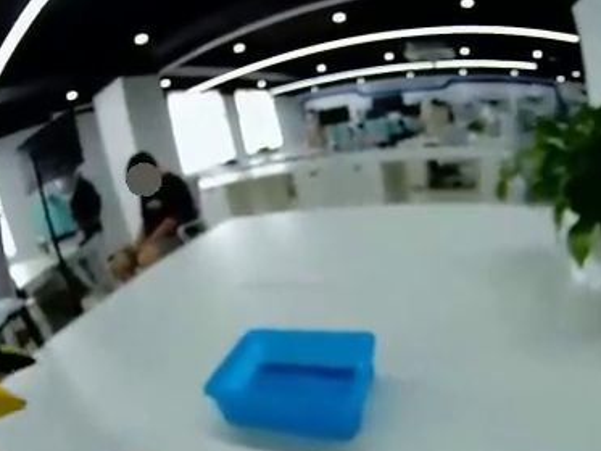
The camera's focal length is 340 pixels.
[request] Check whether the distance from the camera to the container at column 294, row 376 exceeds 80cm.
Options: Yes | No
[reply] No
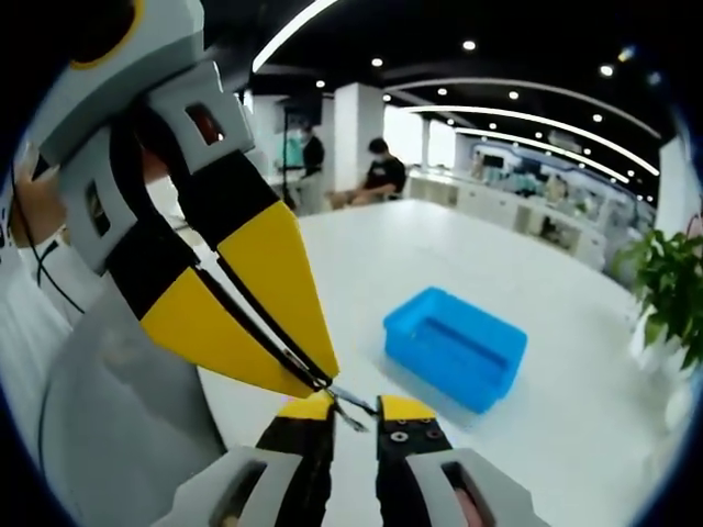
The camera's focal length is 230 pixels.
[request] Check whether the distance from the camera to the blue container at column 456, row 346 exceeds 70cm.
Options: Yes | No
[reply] No
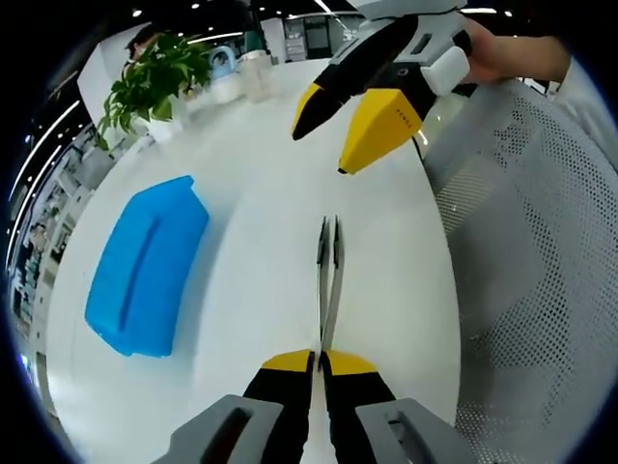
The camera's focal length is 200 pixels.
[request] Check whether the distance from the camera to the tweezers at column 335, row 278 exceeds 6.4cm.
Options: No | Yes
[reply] Yes
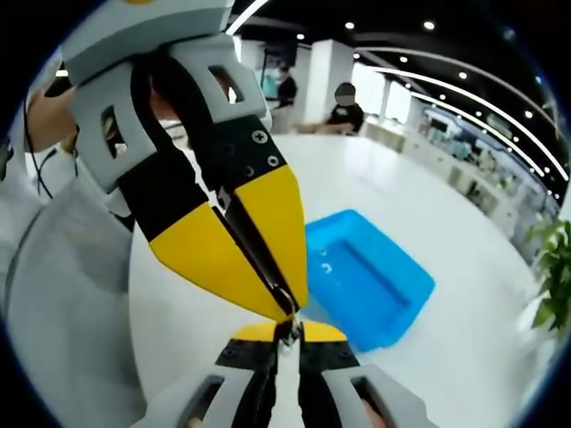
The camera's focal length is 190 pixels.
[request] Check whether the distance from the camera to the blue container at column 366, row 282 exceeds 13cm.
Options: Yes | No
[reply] Yes
